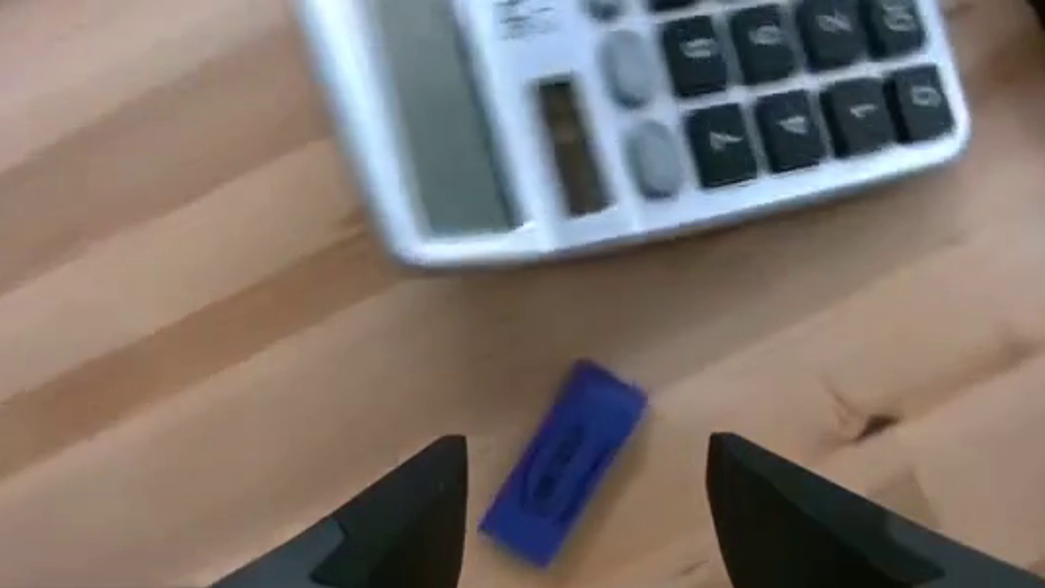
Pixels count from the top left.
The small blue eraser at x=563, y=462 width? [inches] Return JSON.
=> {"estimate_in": 0.8}
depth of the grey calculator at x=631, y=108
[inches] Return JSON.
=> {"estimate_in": 5.4}
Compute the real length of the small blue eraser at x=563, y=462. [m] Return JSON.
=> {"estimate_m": 0.050}
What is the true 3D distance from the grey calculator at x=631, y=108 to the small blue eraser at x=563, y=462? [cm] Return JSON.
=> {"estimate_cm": 8.3}
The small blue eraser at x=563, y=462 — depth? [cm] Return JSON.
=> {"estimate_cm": 15.4}
